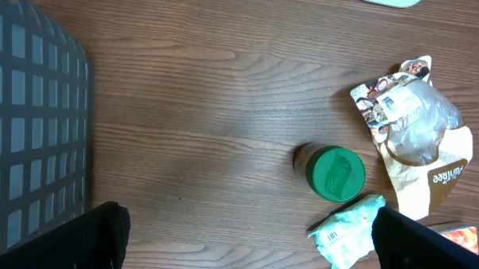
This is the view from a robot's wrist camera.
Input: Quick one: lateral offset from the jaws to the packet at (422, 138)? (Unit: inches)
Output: To be in line with the packet at (422, 138), the fingertips should slide 9.5 inches right.
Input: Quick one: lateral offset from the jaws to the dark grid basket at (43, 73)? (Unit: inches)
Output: To be in line with the dark grid basket at (43, 73), the fingertips should slide 7.0 inches left.
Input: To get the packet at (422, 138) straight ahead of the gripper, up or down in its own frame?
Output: In gripper coordinates, pointing straight at the packet at (422, 138) requires the gripper to move down.
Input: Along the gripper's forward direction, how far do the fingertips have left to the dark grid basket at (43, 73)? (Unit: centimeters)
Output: The axial distance from the jaws to the dark grid basket at (43, 73) is 14.8 centimeters.
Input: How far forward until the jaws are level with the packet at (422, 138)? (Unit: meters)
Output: The gripper's remaining advance to be level with the packet at (422, 138) is 0.245 meters.
